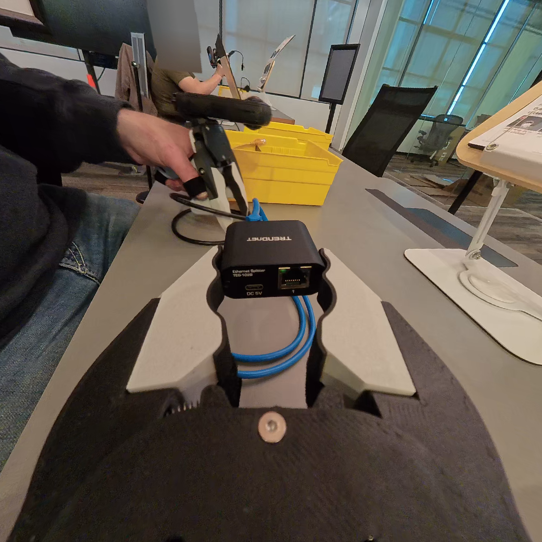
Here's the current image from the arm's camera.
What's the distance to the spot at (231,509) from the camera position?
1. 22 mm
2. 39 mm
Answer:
2.
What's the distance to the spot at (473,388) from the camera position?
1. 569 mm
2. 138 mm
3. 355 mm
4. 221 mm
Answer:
4.
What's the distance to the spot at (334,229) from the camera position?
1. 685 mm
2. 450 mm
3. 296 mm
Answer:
2.
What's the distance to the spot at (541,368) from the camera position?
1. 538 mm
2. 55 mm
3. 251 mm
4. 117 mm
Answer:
3.
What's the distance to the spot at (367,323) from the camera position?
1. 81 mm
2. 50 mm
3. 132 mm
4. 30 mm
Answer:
1.
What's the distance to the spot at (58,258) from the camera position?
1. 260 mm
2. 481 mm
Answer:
1.
